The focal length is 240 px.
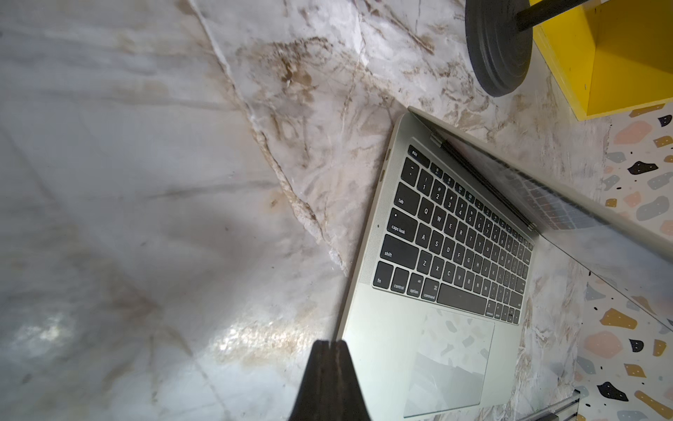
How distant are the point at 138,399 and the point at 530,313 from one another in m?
0.462

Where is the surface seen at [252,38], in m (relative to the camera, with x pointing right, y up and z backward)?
(-0.039, 0.084, -0.117)

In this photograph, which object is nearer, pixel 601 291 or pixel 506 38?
pixel 506 38

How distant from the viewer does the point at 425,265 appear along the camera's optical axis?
194 mm

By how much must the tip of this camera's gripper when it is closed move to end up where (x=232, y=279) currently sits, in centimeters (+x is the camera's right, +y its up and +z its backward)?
(-5.0, 2.2, -2.4)

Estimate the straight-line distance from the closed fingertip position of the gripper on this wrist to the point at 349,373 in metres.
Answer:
0.022

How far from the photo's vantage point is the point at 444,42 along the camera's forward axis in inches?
7.83

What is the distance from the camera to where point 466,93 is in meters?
0.222

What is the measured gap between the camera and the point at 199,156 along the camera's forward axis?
0.108m

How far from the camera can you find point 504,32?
21.7 centimetres

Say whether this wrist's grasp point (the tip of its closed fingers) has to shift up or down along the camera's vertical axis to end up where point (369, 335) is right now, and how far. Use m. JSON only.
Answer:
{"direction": "down", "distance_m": 0.026}

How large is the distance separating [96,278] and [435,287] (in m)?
0.215

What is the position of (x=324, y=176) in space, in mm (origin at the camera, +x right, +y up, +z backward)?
(-5, 24, -145)

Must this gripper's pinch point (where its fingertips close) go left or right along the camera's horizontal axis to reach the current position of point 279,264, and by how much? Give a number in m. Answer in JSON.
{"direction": "left", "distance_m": 0.030}

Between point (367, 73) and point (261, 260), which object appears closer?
point (261, 260)

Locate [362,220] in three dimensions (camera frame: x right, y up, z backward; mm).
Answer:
(21, -1, -164)

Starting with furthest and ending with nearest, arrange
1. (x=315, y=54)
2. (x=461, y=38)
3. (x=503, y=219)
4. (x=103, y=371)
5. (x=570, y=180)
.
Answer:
(x=570, y=180) → (x=503, y=219) → (x=461, y=38) → (x=315, y=54) → (x=103, y=371)

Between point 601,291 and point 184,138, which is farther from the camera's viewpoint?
point 601,291

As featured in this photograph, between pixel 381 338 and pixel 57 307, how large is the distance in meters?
0.169

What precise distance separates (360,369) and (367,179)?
122mm

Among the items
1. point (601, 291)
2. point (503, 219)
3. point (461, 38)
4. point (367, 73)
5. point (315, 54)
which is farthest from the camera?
point (601, 291)

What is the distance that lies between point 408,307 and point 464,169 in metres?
0.125

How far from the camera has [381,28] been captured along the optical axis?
16.1 cm

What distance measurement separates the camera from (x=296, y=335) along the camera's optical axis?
0.141 meters

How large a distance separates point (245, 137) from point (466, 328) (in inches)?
10.05

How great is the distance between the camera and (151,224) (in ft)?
0.328

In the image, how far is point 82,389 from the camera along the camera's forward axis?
0.091 m
